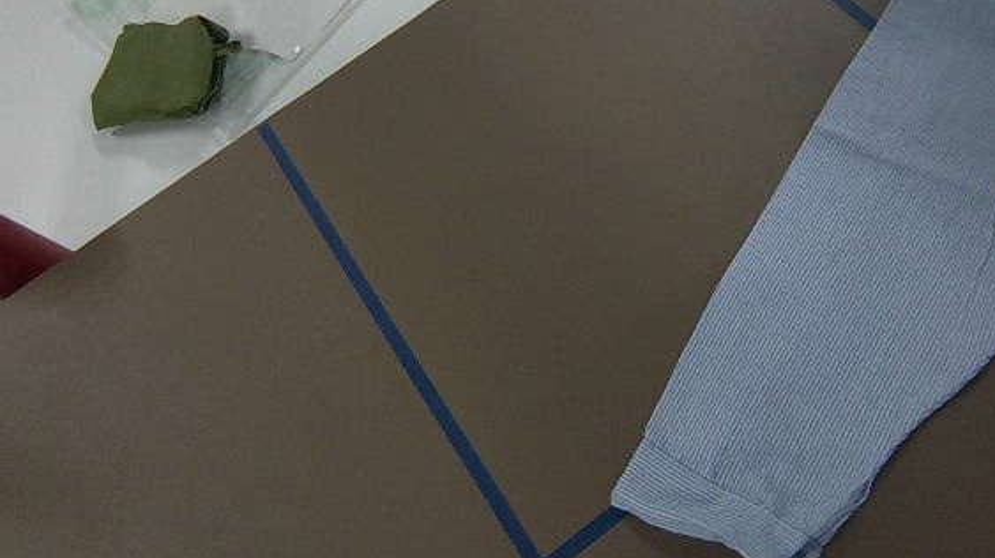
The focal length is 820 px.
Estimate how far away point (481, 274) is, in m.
0.562
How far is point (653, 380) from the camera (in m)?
0.511
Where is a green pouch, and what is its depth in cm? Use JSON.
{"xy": [163, 75], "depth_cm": 77.7}
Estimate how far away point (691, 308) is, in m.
0.526
